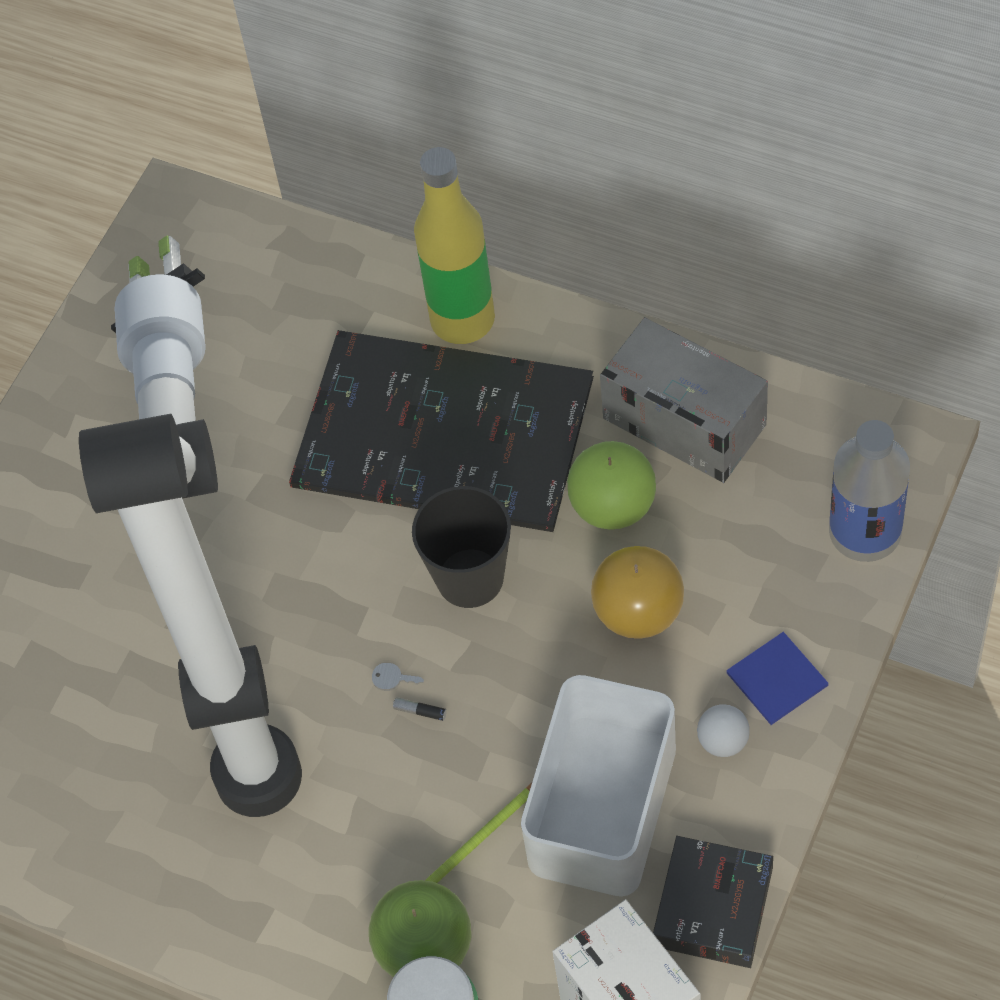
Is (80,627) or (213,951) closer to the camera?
(213,951)

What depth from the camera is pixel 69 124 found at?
3.616m

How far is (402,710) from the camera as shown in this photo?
2087 mm

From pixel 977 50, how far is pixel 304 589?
2.402 ft

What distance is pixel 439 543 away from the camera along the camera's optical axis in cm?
213.7

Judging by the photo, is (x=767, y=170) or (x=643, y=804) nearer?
(x=643, y=804)

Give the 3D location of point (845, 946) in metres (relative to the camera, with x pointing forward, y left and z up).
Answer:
(2.906, -0.402, -0.520)

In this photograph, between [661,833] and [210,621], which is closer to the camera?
[210,621]

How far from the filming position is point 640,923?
182.0 cm

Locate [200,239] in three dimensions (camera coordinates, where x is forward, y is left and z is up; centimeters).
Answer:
(235.7, 28.3, 24.6)

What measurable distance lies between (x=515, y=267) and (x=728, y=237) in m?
0.300

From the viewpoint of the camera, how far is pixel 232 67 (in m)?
3.646

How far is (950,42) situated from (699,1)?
230mm

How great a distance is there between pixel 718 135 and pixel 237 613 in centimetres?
64.5

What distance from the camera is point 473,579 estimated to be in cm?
207.5

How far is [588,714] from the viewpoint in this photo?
2068mm

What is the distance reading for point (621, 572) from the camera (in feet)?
6.771
